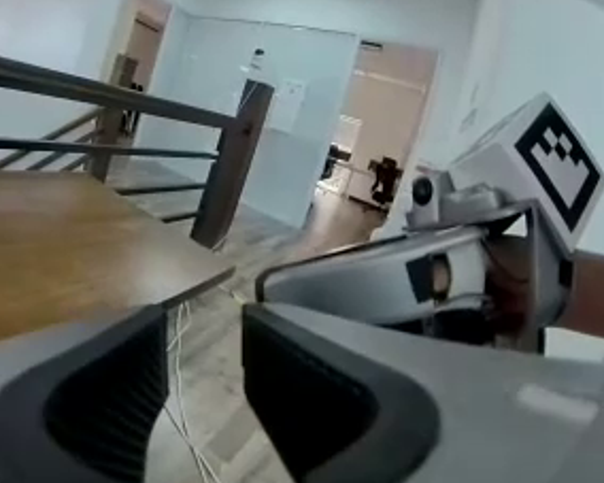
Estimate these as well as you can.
<question>When you look at this picture and think about how far things are from the camera, which would you say is nearer, pixel (81, 139) or pixel (58, 94)?</question>
<answer>pixel (58, 94)</answer>
<question>In this image, is pixel (203, 30) over 200 cm away from the camera? True or false?</question>
<answer>true</answer>
<question>What distance is pixel (60, 128) from the camera at in cm?</question>
<answer>185 cm</answer>
<question>Tell me if pixel (296, 198) is beyond 190 cm from the camera. True or false?</question>
<answer>true</answer>
